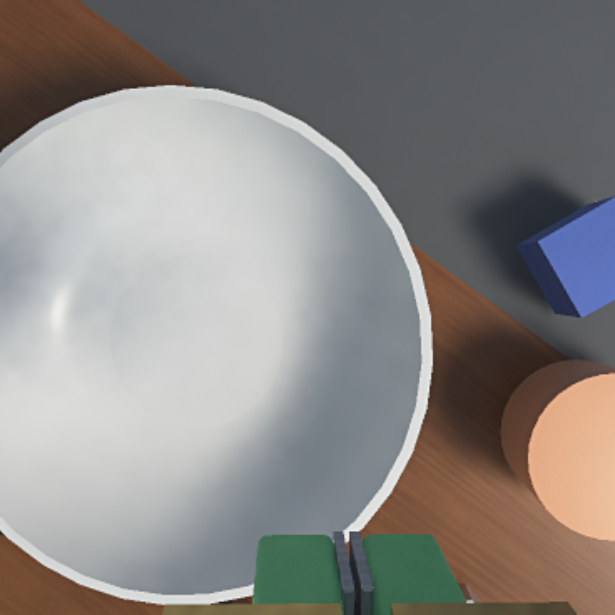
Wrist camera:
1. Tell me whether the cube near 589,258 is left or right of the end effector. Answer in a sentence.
With respect to the fingers, the cube near 589,258 is located on the right.
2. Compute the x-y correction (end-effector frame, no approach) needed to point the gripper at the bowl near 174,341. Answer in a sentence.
Getting the TCP in line with the bowl near 174,341 takes 4.8 centimeters to the left and 2.4 centimeters up.
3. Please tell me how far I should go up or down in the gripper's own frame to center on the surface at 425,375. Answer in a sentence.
Relative to where the jaws point in the wrist view, the surface at 425,375 is 2.1 centimeters up.
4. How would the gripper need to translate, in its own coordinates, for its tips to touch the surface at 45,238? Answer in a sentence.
The three-part move needed to put the fingertips on the surface at 45,238 is 8.8 centimeters to the left, 5.9 centimeters up and 11.4 centimeters forward.
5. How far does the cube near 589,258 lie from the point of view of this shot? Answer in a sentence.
The cube near 589,258 is at a depth of 20.6 centimeters.
